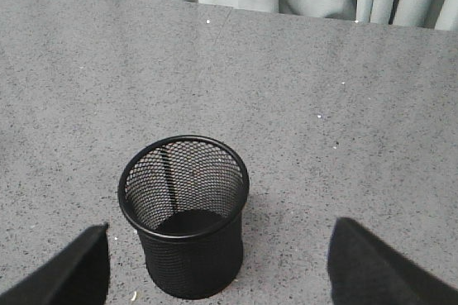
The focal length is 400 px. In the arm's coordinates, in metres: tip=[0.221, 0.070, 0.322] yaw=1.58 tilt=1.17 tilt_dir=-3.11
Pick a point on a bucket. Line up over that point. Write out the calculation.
Bucket: pixel (184, 212)
Spot straight below the gripper: below the picture
Gap right in the picture ≈ -0.043 m
Gap up in the picture ≈ 0.153 m
Picture right, in the arm's axes = (cos(yaw), sin(yaw)) = (cos(1.58), sin(1.58)) = (-0.009, 1.000)
Picture up, in the arm's axes = (-sin(yaw), cos(yaw)) = (-1.000, -0.009)
Move = gap right × picture right + gap up × picture up = -0.043 × (-0.009, 1.000) + 0.153 × (-1.000, -0.009) = (-0.153, -0.044) m
Target = tip + move = (0.221, 0.070) + (-0.153, -0.044) = (0.068, 0.026) m
Distance to move = √((-0.153)² + (-0.044)²) = 0.159 m
Lined up to begin with (within 0.02 m)? 0.159 ≥ 0.02, so no
